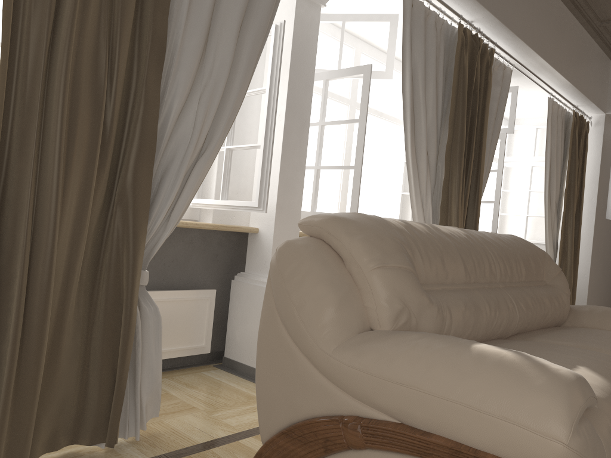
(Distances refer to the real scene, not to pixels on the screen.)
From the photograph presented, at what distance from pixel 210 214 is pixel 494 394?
2092 mm

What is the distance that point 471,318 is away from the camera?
1.88 metres

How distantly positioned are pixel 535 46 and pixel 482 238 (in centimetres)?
228

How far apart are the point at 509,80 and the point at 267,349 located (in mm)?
3238

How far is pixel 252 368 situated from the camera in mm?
2810

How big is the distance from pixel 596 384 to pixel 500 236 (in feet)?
4.02

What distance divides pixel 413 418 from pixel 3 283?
1190mm

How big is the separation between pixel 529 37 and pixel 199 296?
2.99m

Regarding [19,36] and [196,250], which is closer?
[19,36]

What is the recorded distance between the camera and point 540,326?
2492mm

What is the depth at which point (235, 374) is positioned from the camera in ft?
9.34

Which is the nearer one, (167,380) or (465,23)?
(167,380)

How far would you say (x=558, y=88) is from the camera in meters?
4.78

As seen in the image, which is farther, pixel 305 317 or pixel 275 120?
pixel 275 120

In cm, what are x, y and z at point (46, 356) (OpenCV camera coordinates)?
(-79, 39, 161)

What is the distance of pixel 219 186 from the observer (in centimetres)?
301

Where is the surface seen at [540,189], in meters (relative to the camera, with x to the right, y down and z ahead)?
(2.61, -0.44, 5.86)

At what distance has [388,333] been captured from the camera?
154 cm

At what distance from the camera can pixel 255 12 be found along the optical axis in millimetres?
2194

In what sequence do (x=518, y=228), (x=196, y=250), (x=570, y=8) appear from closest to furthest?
(x=196, y=250) → (x=570, y=8) → (x=518, y=228)

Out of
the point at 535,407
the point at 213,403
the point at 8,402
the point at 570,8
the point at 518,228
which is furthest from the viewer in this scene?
the point at 518,228

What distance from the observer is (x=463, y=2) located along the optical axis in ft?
10.7

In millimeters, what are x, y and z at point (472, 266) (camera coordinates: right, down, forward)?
(663, 148, 2104)
